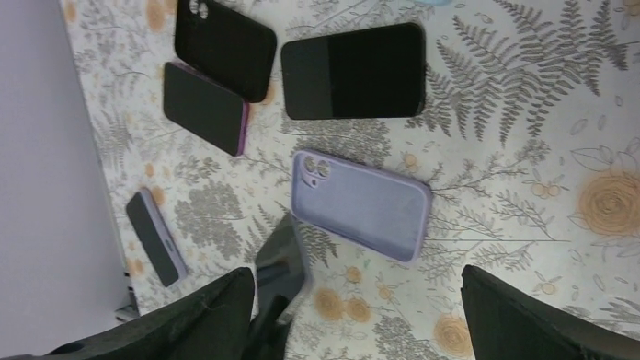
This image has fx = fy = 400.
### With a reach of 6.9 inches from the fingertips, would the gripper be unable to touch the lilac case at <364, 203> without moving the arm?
yes

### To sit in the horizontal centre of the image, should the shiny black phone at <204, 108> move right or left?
right

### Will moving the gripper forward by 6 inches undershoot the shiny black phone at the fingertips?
yes

